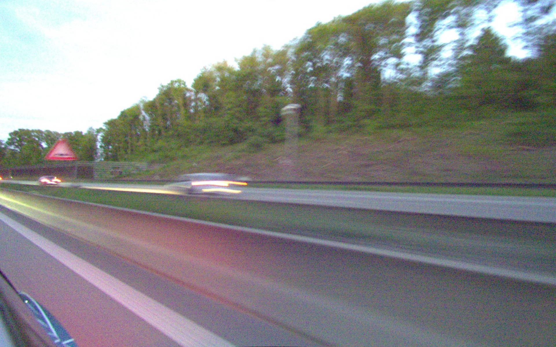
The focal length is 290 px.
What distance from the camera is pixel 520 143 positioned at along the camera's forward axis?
30.6 metres

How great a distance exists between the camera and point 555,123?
29612 mm

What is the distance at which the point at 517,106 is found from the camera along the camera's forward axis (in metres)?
40.7

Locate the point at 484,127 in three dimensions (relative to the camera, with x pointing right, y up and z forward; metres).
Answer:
(26.86, 5.54, 36.89)

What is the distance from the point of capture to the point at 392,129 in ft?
154

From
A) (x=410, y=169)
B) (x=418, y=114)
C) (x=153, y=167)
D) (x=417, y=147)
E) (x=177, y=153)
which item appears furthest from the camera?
(x=177, y=153)

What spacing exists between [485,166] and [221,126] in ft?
174

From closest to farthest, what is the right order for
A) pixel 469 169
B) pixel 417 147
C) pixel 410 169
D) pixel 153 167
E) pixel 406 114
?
pixel 469 169, pixel 410 169, pixel 417 147, pixel 406 114, pixel 153 167

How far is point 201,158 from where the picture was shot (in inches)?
2626

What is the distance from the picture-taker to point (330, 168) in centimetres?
3858

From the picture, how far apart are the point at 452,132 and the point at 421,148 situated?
18.6ft

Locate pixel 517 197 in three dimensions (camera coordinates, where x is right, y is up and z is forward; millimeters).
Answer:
(12526, -1260, 14812)

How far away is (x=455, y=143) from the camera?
115ft

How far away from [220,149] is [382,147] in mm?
41443

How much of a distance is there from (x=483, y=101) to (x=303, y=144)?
28576 mm

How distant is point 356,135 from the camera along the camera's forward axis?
4836cm

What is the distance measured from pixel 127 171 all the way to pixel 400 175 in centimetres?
6247

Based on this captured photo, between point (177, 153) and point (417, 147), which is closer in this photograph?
point (417, 147)

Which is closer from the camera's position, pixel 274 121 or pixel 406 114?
pixel 406 114

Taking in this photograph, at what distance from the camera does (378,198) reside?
15.5m

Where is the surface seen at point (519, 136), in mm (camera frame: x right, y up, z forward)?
(27345, 3869, 32077)

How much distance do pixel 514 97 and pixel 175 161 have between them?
67.8 metres

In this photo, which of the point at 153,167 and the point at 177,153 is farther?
the point at 177,153
